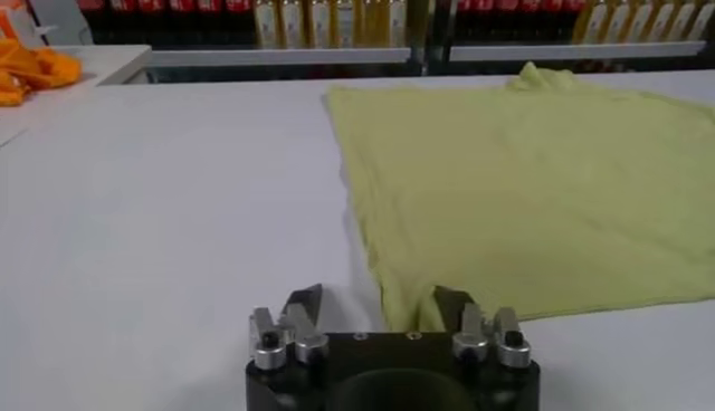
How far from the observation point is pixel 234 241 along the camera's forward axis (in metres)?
0.257

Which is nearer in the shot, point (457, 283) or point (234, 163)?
point (457, 283)

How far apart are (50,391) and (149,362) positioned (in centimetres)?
4.6

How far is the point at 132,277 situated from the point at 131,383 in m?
0.070

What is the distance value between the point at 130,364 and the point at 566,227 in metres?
0.302

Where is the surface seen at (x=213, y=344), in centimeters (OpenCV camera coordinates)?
(-8.1, 7.6, 20.3)

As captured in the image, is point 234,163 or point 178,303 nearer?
point 178,303

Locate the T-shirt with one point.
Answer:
(525,190)

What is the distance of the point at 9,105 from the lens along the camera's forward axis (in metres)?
0.423

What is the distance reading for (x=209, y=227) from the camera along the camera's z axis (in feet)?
0.875

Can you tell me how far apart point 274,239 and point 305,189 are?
0.060m

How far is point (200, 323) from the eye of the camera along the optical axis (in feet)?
0.692

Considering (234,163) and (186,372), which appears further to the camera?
(234,163)

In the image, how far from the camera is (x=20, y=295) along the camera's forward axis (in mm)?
220

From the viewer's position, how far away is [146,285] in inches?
8.95

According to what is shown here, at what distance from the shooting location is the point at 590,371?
0.197m

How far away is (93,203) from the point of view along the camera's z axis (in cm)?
28.2

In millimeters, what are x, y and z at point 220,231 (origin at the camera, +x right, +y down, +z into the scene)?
(-100, 18, 263)
